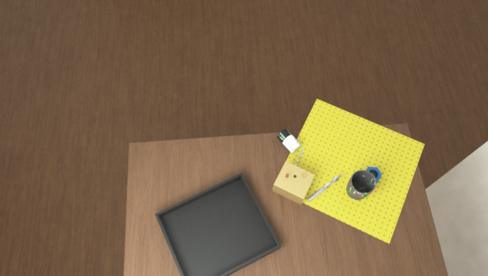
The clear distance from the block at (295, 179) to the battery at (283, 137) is 0.041 metres.
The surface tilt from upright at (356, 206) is 90°.
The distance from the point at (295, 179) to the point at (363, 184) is 0.185 metres.
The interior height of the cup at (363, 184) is 0.067 metres.
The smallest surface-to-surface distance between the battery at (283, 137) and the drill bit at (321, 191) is 0.114 metres.
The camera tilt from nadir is 25°.
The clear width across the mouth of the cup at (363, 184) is 0.056 metres.
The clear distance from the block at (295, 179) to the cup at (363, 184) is 0.082 metres.
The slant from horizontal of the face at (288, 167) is 0°.
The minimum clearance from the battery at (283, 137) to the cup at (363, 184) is 0.149 metres.
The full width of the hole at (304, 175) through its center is 0.015 metres.
